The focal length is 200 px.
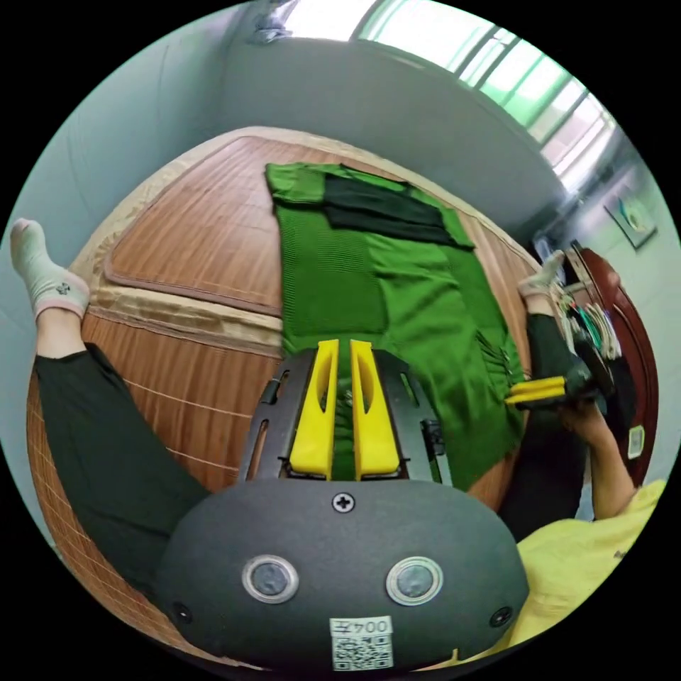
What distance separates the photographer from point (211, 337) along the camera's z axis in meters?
0.220

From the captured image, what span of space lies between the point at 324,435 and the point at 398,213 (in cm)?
52.4

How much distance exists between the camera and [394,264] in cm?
35.0

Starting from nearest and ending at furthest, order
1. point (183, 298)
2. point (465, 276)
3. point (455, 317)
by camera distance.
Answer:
point (183, 298) → point (455, 317) → point (465, 276)

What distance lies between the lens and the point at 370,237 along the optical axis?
0.361 m

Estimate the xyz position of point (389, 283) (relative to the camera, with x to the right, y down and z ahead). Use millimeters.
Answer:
(80, -107, 328)

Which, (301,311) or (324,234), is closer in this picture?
(301,311)

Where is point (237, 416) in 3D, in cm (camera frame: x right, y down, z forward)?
(-12.2, 8.2, 20.4)

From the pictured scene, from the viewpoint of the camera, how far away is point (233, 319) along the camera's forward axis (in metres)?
0.234

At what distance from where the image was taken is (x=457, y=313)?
360mm

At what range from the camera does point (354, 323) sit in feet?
0.913

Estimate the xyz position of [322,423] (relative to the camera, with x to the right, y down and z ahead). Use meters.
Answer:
(-0.008, 0.030, 0.074)

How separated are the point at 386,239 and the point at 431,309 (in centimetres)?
17.4

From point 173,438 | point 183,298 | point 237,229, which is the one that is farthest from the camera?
point 237,229

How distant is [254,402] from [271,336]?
8.4 cm

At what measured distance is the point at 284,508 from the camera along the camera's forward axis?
42mm

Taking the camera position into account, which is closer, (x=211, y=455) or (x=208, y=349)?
(x=211, y=455)

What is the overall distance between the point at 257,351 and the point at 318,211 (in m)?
0.308

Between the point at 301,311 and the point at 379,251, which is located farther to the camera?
the point at 379,251

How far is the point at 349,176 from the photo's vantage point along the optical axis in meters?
0.436

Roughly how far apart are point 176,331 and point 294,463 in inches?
10.05

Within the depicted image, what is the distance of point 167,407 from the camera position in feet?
0.594

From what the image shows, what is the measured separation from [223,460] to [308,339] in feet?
0.598
